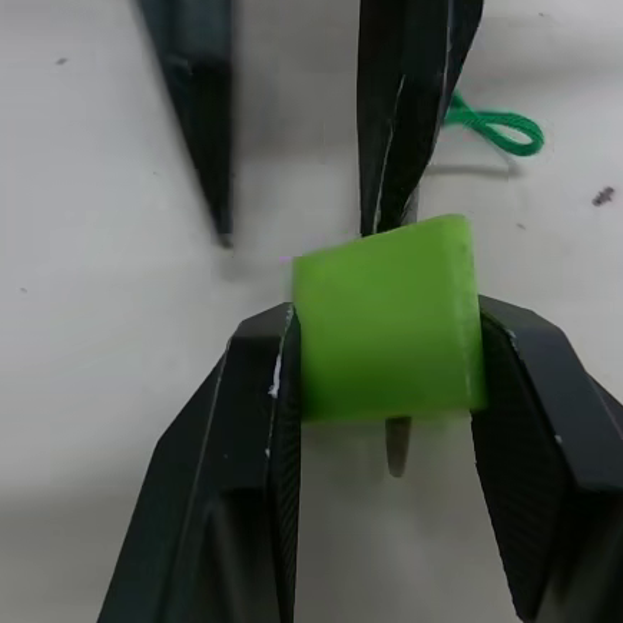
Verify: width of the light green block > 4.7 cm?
no
